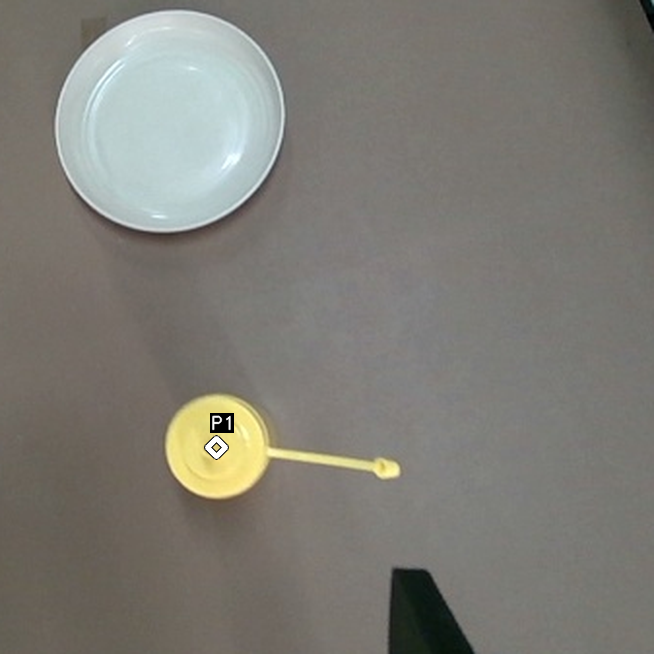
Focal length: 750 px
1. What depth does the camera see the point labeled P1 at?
44.9 cm
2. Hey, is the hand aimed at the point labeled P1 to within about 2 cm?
no
